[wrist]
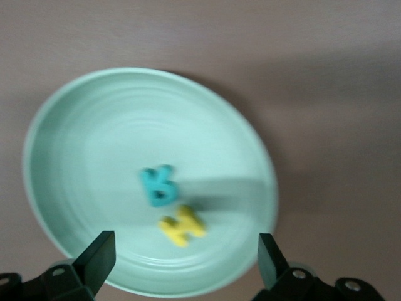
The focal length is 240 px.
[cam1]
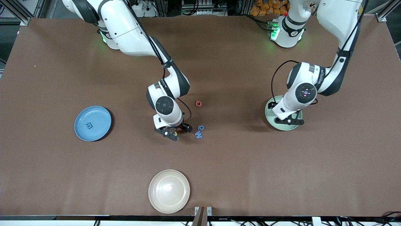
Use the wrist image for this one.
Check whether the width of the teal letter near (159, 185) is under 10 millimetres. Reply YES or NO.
NO

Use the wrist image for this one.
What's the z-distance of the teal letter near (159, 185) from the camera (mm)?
approx. 200 millimetres

